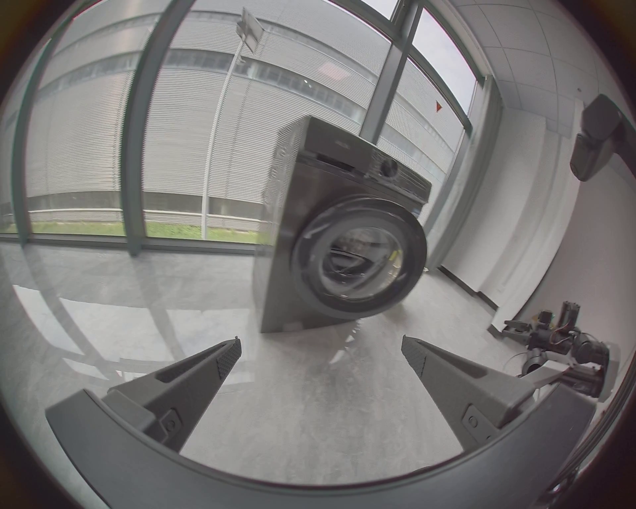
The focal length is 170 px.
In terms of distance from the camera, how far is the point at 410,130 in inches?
47.04

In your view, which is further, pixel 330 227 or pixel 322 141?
pixel 330 227

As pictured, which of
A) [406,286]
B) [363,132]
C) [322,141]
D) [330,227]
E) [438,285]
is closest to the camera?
[322,141]

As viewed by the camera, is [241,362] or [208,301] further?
[208,301]

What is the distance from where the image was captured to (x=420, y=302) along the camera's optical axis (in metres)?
1.39

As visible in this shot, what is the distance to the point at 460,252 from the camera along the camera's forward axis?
2.10 m

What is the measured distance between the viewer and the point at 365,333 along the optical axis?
0.92 m

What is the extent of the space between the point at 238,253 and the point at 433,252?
87.52 inches

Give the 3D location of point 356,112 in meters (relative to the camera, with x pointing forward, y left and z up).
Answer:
(1.030, -0.294, 1.035)

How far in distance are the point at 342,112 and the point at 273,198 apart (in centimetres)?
98.2

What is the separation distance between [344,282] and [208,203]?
0.99 m

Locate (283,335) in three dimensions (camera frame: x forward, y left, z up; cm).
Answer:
(75.7, 15.8, -38.9)

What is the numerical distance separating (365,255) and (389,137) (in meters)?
1.11

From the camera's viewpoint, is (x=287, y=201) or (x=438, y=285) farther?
(x=438, y=285)

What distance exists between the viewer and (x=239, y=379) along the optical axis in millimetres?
517

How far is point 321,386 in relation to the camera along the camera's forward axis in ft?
1.94

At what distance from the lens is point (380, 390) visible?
0.62 metres

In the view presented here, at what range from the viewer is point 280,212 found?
45.9 cm

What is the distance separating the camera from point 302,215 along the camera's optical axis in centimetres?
48.1

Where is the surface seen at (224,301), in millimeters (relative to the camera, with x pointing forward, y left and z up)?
(813, 480, -248)

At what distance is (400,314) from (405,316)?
0.04m

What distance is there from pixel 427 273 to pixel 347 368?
6.380ft

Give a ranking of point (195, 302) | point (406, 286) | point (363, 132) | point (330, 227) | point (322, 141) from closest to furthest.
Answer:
point (322, 141) < point (330, 227) < point (406, 286) < point (195, 302) < point (363, 132)
